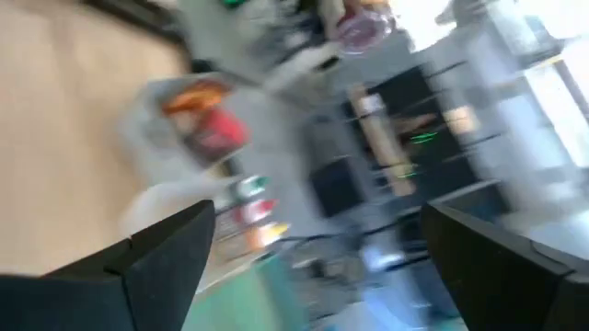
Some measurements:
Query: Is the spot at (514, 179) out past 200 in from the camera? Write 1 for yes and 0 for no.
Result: 0
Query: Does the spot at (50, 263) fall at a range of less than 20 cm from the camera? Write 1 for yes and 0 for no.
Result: 0
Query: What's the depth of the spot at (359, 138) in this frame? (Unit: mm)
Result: 3137 mm
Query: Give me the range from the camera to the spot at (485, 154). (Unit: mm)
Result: 3057 mm
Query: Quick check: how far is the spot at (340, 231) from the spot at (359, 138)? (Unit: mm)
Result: 1018 mm
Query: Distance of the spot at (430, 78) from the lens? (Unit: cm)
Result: 321.2 cm
